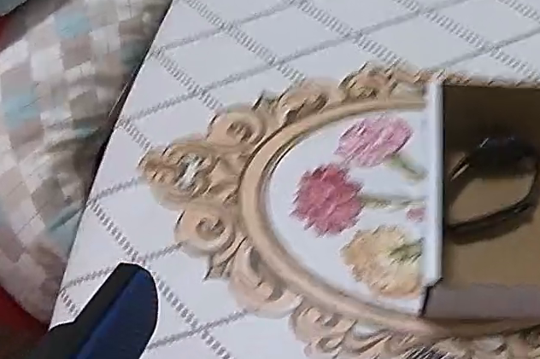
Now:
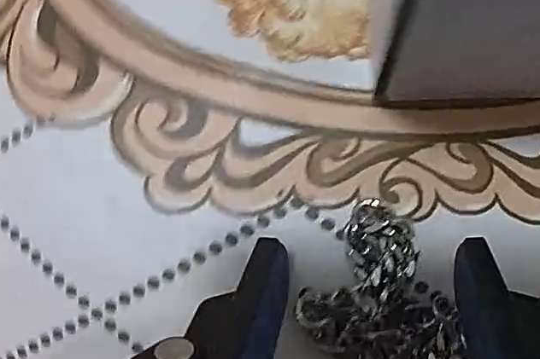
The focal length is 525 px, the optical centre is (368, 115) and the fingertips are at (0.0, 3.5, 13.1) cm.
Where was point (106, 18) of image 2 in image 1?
[286, 263]
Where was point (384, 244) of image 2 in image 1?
out of view
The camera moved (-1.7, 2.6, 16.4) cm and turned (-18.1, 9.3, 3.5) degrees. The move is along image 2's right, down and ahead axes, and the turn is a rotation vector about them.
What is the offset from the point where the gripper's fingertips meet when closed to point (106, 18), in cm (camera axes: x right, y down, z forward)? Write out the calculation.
Same point in image 1: (286, 263)
Lens distortion: too large to triangulate
Depth by eye ≈ 14.2 cm
Right of the camera ≈ -7.9 cm
Down from the camera ≈ -2.9 cm
Offset = (right, down, depth) - fingertips = (-7.9, -2.9, 14.2) - (0.0, 3.5, 13.1) = (-7.9, -6.4, 1.1) cm
Between the fingers? no
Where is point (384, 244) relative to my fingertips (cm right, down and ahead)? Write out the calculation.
Same point in image 1: out of view, so can't triangulate
Depth by eye ≈ 13.1 cm
Right of the camera = (x - centre x) · depth / focal length = (384 - 368) · 13.1 / 525 = 0.4 cm
Down from the camera = (y - centre y) · depth / focal length = (244 - 115) · 13.1 / 525 = 3.2 cm
Offset = (right, down, depth) - fingertips = (0.4, 3.2, 13.1) - (0.0, 3.5, 13.1) = (0.4, -0.3, 0.0) cm
Between the fingers? yes
